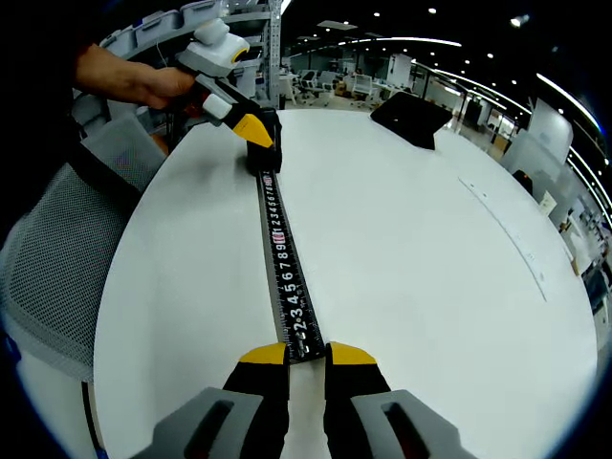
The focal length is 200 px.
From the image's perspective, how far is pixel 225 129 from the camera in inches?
16.01

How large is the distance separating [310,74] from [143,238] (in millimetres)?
4381

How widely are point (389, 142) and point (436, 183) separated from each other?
0.161 m

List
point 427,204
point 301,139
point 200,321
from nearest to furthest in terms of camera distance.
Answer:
point 200,321 < point 427,204 < point 301,139

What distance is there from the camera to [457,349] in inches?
4.77

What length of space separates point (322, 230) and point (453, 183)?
0.301 m

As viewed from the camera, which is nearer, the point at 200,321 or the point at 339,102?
the point at 200,321

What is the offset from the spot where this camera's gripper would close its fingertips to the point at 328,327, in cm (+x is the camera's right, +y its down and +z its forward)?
(1.0, -0.1, 1.1)

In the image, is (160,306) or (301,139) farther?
(301,139)

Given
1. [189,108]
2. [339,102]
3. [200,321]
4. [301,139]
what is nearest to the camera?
[200,321]

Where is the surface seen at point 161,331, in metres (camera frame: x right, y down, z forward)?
(-0.116, 0.070, 0.118)

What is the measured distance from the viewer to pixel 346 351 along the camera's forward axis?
0.092m

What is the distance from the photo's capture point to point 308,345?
0.109 m

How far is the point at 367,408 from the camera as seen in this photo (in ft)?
0.156

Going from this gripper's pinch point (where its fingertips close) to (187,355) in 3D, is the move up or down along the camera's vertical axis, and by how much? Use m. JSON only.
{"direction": "down", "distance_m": 0.019}

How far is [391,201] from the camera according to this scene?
0.237m

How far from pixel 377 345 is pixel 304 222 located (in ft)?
0.433

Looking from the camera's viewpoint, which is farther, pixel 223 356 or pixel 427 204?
pixel 427 204

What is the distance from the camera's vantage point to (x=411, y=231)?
0.205 m

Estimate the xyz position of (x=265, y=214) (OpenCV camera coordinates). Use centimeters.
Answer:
(-4.1, -2.7, 19.1)

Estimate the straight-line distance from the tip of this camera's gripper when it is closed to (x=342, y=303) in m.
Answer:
0.036

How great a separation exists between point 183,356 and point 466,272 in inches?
10.94

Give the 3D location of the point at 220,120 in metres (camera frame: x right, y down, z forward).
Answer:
(-0.090, -0.126, 0.166)

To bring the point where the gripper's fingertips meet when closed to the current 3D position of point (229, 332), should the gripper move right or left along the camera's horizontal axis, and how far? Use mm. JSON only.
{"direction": "left", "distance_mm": 60}

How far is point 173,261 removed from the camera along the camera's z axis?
0.161m

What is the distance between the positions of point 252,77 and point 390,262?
1186 mm

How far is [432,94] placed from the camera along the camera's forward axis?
3365 millimetres
